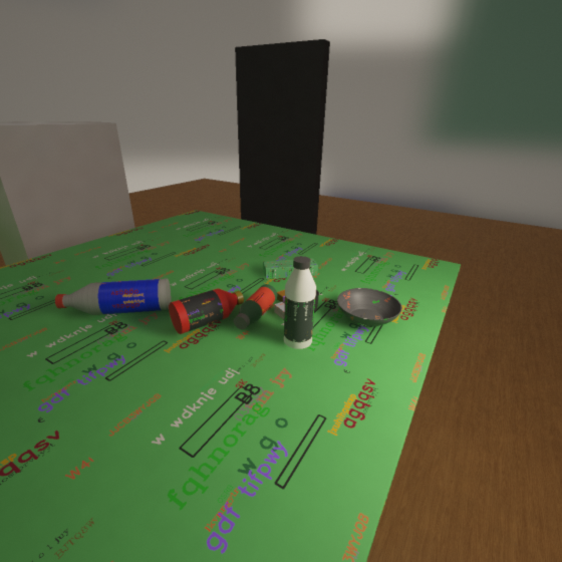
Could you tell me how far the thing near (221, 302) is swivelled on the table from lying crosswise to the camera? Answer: Approximately 37°
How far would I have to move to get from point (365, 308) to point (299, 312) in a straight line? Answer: Approximately 23.0 centimetres
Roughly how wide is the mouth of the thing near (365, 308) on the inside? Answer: Approximately 13.0 centimetres
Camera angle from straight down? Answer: Approximately 63°
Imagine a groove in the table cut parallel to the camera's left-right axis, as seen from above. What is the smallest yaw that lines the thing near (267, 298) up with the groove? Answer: Approximately 68°
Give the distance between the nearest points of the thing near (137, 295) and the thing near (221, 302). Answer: Approximately 3.7 centimetres
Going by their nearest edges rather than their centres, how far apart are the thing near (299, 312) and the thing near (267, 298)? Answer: Approximately 6.4 centimetres
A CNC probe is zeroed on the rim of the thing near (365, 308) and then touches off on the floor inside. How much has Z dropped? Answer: Approximately 3.7 centimetres
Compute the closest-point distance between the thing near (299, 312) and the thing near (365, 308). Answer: Approximately 8.0 centimetres
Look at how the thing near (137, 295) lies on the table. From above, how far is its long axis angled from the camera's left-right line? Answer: Approximately 10°
